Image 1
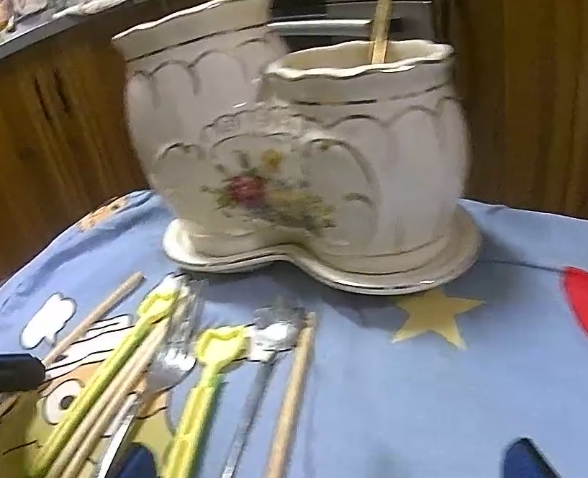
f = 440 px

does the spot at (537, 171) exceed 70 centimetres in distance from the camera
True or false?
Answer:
false
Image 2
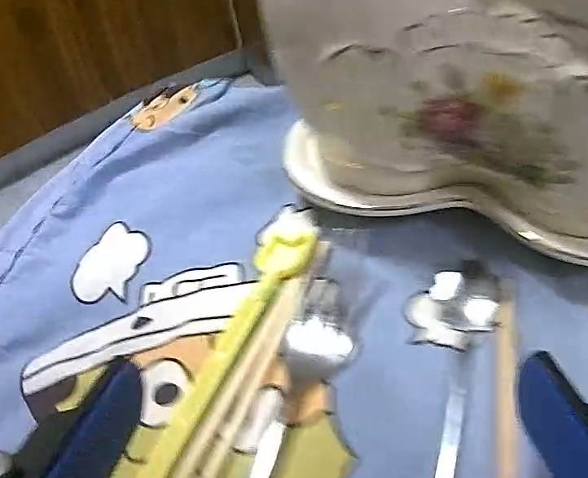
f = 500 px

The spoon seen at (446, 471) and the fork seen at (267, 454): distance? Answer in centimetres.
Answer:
about 5.9 centimetres
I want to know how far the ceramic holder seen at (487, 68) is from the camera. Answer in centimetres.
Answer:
about 14.2 centimetres
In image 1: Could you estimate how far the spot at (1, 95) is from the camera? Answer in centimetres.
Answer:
about 104.5 centimetres
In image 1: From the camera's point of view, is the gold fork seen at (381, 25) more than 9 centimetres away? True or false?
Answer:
true
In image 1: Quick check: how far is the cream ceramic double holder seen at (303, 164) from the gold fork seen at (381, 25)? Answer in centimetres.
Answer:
about 9.2 centimetres
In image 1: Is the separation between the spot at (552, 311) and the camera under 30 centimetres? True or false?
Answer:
true
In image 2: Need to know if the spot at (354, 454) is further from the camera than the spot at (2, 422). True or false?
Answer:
false
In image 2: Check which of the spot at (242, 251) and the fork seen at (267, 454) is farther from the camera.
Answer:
the spot at (242, 251)
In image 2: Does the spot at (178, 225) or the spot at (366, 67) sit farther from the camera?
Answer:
the spot at (178, 225)
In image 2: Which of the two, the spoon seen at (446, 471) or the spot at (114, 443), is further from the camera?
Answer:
the spoon seen at (446, 471)
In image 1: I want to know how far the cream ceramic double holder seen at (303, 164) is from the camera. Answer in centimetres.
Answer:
about 18.0 centimetres
